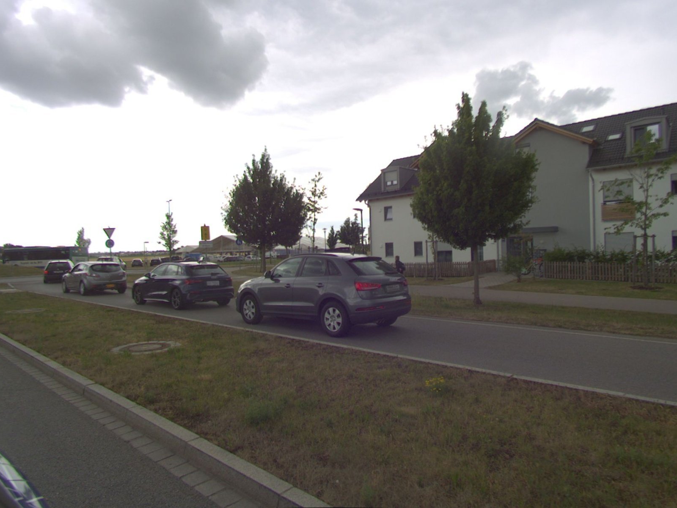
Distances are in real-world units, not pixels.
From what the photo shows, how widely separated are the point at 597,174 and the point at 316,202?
17.4m

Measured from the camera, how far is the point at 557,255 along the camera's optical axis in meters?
22.2

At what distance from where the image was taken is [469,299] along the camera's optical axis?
16.6m

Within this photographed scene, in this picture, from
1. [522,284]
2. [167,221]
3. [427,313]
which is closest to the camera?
[427,313]

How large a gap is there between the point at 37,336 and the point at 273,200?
1428 centimetres

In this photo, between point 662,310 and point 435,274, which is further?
point 435,274

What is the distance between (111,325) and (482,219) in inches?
407

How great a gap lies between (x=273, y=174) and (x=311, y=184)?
7.34m

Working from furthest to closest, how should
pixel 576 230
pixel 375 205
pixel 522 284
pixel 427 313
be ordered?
pixel 375 205 > pixel 576 230 > pixel 522 284 > pixel 427 313

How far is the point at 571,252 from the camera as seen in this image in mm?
21857

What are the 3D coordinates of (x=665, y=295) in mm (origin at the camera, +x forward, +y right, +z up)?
(15582, 12000, -1469)

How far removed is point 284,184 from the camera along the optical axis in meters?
22.8

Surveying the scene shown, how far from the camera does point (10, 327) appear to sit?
8.38m

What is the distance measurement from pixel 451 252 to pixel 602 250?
380 inches

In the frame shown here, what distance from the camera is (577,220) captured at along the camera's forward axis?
987 inches

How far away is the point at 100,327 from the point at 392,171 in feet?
91.4

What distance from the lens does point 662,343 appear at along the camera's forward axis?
22.6 ft

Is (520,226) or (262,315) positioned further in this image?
(520,226)

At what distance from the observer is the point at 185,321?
31.6 feet

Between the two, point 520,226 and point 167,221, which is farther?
point 167,221

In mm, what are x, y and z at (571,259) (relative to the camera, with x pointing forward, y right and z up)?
(21962, 12054, -257)

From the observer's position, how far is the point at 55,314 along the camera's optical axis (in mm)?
11025

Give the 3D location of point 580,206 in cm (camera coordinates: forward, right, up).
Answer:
(2498, 1425, 273)
